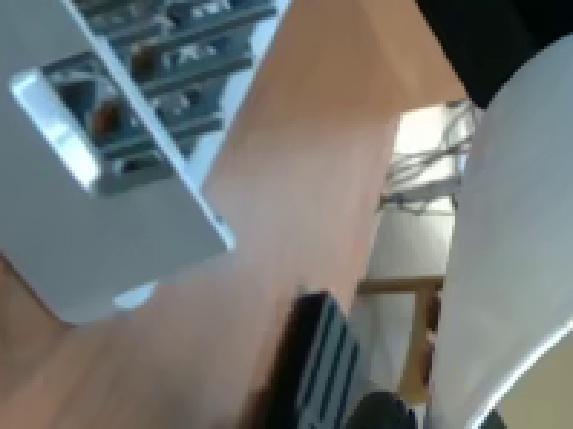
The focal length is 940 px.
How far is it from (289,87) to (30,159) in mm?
357

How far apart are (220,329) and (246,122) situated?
15.6 centimetres

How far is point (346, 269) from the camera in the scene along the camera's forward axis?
74.7 cm

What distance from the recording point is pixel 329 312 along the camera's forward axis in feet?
2.15

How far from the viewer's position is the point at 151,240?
1.359 feet

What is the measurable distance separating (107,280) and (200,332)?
0.13 metres

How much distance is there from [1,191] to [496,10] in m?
0.27

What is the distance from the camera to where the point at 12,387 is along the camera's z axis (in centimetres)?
42.9

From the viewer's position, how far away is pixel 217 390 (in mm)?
558

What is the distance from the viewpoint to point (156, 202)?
40.0cm

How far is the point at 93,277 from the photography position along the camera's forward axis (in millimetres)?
436

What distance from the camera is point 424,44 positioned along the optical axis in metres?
0.95

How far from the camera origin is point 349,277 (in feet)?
2.46

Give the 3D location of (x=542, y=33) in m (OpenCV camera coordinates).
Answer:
(0.056, -0.039, 0.196)

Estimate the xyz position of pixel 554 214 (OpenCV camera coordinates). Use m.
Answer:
(0.024, 0.000, 0.083)

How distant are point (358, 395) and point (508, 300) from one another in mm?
598

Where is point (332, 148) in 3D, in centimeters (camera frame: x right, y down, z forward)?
(4.0, -5.6, 77.7)
